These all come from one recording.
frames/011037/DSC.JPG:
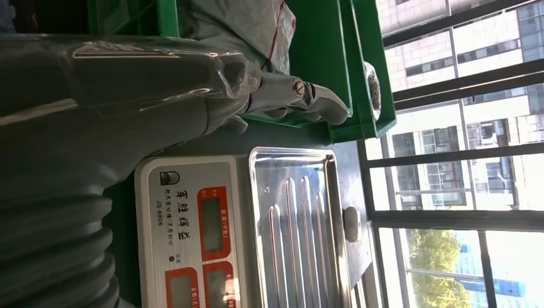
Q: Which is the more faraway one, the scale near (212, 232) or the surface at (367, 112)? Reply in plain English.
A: Comparing the scale near (212, 232) with the surface at (367, 112), the object at greater depth is the surface at (367, 112).
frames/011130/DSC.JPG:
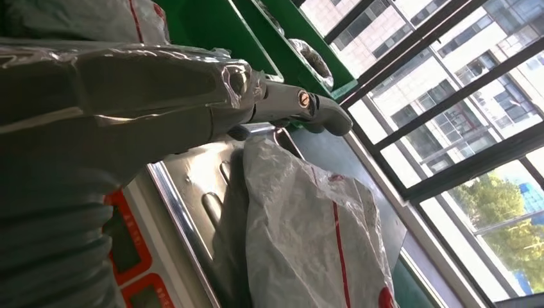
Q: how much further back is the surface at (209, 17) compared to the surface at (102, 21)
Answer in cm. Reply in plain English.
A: Along the depth axis, the surface at (209, 17) lies beyond the surface at (102, 21) by 20.3 cm.
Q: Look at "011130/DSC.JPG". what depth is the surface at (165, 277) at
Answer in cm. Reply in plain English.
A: The surface at (165, 277) appears at a camera distance of 20.6 cm.
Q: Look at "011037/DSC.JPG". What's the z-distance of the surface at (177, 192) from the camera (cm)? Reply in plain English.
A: The distance between the lens and the surface at (177, 192) is 26.0 cm.
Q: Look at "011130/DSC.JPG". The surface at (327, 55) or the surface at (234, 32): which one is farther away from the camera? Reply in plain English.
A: Depth comparison of the surface at (327, 55) and the surface at (234, 32): the farther is the surface at (327, 55).
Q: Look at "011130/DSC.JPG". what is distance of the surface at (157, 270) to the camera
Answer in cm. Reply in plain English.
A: The range from the camera to the surface at (157, 270) is 20.6 cm.
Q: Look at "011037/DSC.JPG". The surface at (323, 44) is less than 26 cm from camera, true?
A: no
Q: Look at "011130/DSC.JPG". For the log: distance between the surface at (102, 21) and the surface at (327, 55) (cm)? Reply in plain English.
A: The actual distance between the surface at (102, 21) and the surface at (327, 55) is close to 52.5 cm.
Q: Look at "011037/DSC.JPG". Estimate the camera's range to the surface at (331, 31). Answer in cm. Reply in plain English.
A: The surface at (331, 31) lies at roughly 48.6 cm from the camera.
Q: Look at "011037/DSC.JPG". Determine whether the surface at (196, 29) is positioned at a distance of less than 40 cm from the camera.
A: yes
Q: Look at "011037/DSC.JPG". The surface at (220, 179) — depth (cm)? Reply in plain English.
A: Looking through the camera, the surface at (220, 179) is about 27.5 cm away.
